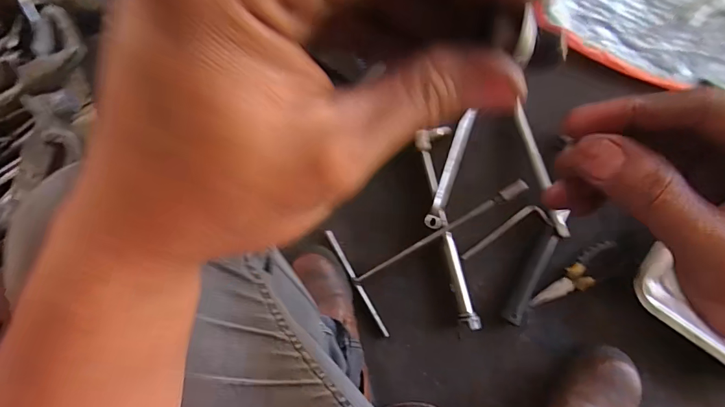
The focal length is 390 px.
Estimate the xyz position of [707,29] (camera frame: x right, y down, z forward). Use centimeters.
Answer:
(58.6, -29.6, 66.1)

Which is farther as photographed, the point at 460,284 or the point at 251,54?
the point at 460,284

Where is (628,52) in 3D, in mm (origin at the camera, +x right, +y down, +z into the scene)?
(437, -249, 641)

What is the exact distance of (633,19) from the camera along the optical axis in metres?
0.663

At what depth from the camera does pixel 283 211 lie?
10.9cm

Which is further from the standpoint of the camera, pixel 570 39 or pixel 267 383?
pixel 570 39

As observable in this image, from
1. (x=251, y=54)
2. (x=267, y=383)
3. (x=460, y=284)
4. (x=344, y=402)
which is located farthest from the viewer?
(x=460, y=284)

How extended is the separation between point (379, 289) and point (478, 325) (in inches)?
6.32

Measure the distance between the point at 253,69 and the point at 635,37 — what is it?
80.0 centimetres

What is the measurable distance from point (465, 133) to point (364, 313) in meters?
0.341

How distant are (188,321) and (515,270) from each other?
0.553m

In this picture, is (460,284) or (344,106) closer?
(344,106)

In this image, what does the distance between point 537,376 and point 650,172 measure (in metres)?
0.559

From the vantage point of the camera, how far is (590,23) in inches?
26.56

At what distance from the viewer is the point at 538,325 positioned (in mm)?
605

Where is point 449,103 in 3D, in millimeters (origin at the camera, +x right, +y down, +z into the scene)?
(25, -29, 113)

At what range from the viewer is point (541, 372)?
0.603 meters

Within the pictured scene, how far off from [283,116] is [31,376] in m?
0.131

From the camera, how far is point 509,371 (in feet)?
2.006

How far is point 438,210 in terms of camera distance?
0.610m

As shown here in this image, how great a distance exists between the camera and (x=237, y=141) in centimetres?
9.3

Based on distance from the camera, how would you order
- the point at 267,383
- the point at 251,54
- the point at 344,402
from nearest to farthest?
the point at 251,54 → the point at 267,383 → the point at 344,402

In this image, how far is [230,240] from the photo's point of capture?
0.360 feet
